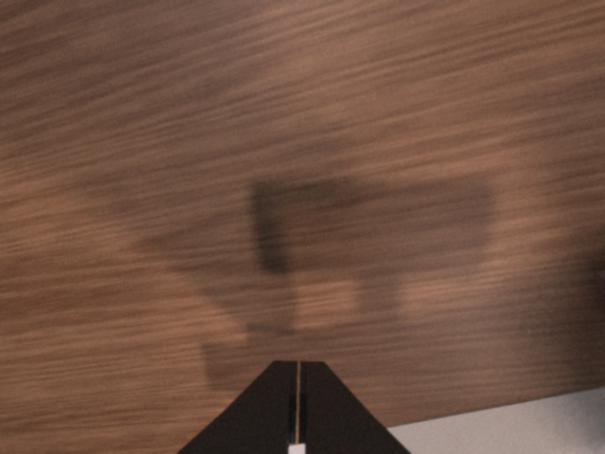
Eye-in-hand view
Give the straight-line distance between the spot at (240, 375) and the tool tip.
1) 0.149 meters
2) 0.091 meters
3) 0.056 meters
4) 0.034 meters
4) 0.034 meters
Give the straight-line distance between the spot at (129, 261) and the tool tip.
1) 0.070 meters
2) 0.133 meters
1) 0.070 meters
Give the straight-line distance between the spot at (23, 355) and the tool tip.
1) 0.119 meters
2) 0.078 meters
1) 0.119 meters
